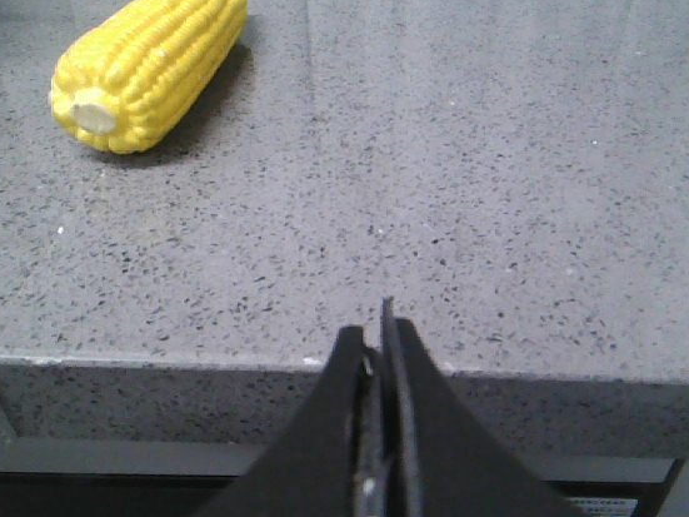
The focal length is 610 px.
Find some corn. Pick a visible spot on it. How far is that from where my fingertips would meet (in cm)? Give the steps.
Where the fingertips would meet: at (382, 371), depth ≈ 11.7 cm
Corn: at (129, 78), depth ≈ 24.5 cm
Ahead = object depth − fingertip depth = 24.5 − 11.7 = 12.8 cm
Right of the fingertips ≈ -9.7 cm
Down from the fingertips ≈ -8.1 cm
Total distance = √(ahead² + right² + down²) = √(12.8² + (-9.7)² + (-8.1)²) = 18.0 cm
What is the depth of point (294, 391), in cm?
17.7
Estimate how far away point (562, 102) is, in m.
0.306
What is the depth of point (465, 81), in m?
0.325
